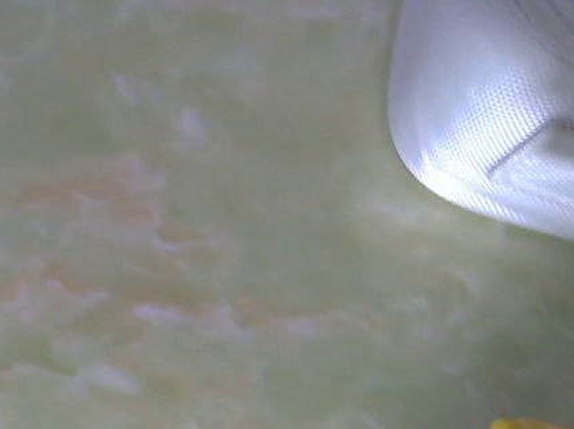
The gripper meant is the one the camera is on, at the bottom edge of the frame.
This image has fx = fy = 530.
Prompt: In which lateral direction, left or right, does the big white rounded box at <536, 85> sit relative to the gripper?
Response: From what I can see, right.

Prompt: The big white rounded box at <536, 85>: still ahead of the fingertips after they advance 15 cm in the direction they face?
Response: No.

